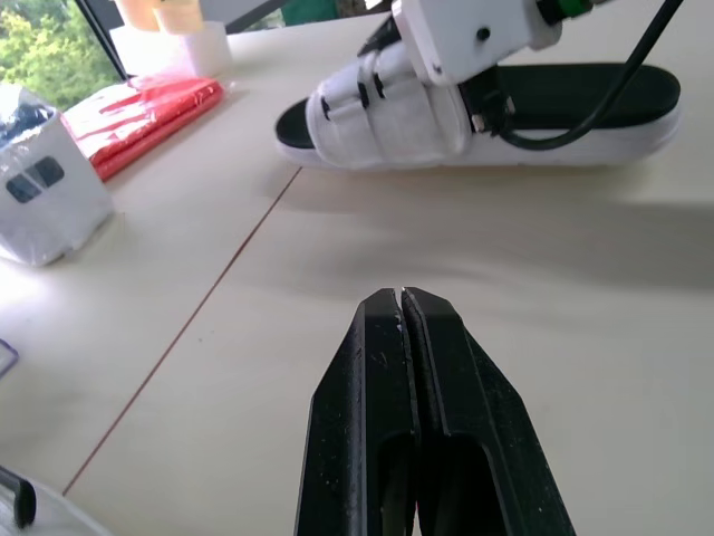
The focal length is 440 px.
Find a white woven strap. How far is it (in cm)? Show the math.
Position in the image: (373, 116)
Endpoints: (362, 57), (404, 164)
Size in pixels = sqrt((404 - 362)^2 + (164 - 57)^2) = 115 px
Physical size: about 6.7 cm
Depth = focal length * physical size / size in pixels = 440 * 6.7 / 115 = 25.6 cm
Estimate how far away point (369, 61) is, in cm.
24.7
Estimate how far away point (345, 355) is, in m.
0.070
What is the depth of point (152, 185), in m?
0.408
